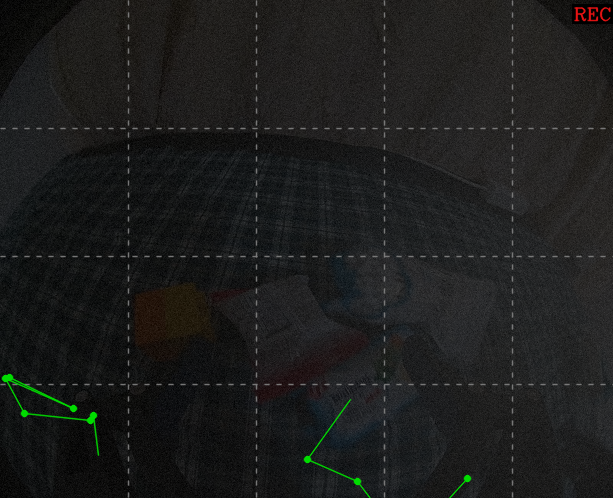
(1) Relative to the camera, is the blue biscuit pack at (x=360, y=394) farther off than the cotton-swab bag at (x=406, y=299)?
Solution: no
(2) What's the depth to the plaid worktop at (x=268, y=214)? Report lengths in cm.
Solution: 21.3
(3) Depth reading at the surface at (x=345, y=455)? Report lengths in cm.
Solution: 10.2
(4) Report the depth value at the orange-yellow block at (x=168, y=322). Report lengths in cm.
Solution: 10.6
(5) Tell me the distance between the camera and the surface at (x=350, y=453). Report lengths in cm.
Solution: 10.3
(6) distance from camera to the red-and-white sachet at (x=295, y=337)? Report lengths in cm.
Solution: 11.3
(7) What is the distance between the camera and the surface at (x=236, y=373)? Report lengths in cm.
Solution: 12.5
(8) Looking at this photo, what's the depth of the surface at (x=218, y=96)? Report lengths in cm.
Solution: 26.3
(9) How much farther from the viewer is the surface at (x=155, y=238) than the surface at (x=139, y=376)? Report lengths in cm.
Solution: 6.7
